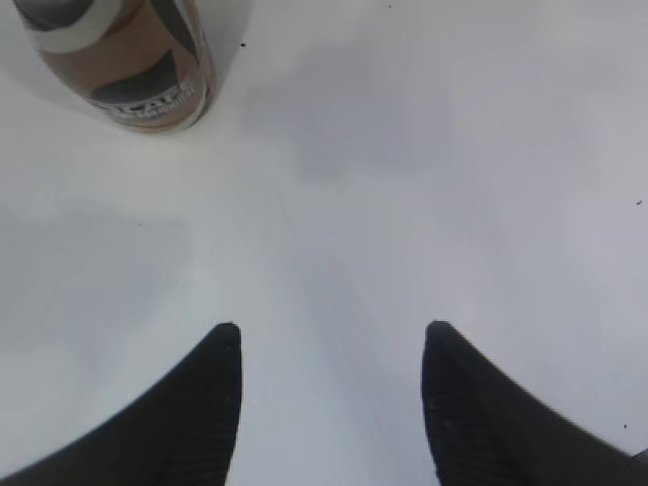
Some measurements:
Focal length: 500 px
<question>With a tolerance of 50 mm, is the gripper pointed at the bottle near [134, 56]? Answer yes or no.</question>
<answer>no</answer>
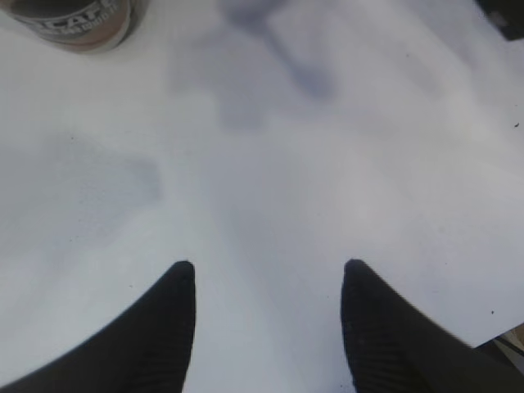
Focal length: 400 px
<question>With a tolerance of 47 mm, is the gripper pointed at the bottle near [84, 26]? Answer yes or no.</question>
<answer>no</answer>
